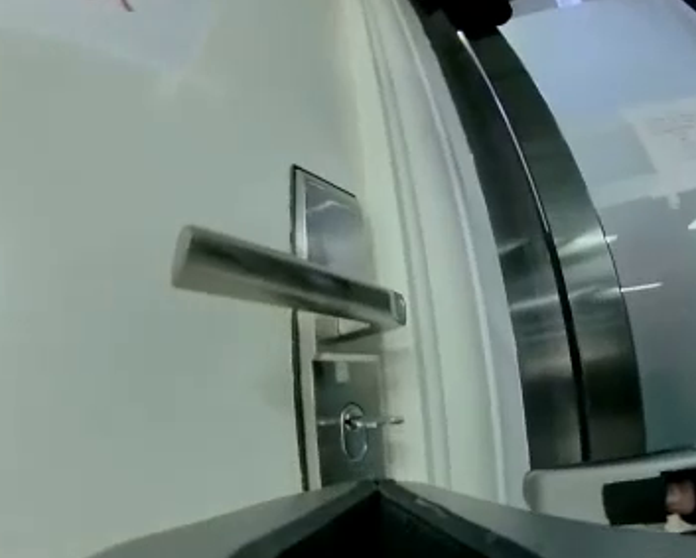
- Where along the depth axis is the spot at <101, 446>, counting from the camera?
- 100 millimetres
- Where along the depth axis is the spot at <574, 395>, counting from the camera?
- 374 millimetres
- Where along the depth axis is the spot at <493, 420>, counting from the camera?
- 241 millimetres
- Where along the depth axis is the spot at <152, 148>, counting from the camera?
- 164 millimetres
